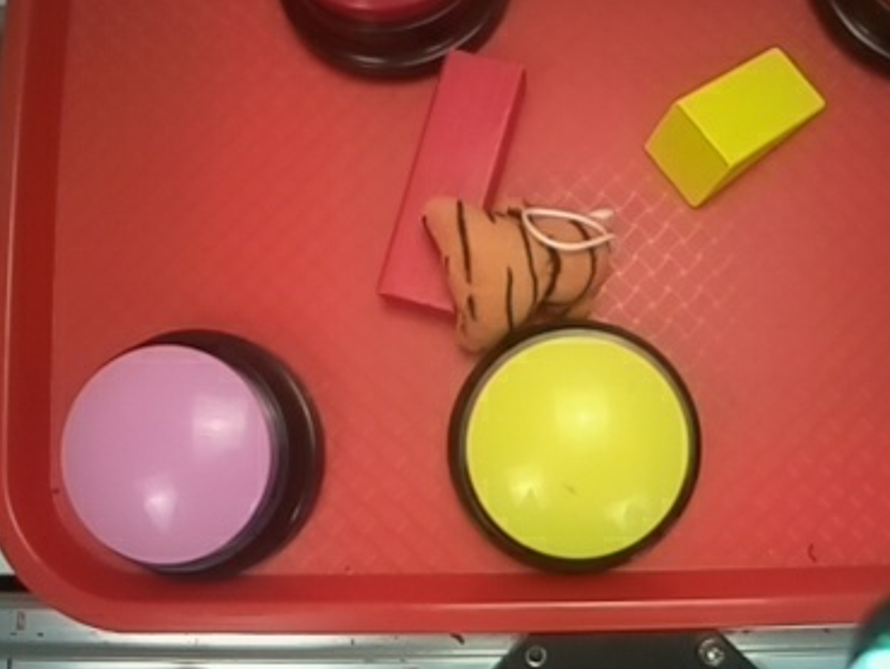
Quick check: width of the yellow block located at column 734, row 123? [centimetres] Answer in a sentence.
A grasp on the yellow block located at column 734, row 123 requires a jaw opening of about 3.2cm.

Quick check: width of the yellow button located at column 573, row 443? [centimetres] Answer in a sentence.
A grasp on the yellow button located at column 573, row 443 requires a jaw opening of about 7.9cm.

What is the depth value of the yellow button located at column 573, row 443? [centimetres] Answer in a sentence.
The yellow button located at column 573, row 443 is at a depth of 25.1cm.

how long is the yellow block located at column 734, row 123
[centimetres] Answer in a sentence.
In the real world, the longest dimension of the yellow block located at column 734, row 123 is about 6.3cm.

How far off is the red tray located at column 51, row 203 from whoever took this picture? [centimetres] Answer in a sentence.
Measured from the camera, the red tray located at column 51, row 203 is 28.7cm away.

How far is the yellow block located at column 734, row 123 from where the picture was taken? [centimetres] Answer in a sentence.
The estimated depth of the yellow block located at column 734, row 123 from the camera is 27.1cm.

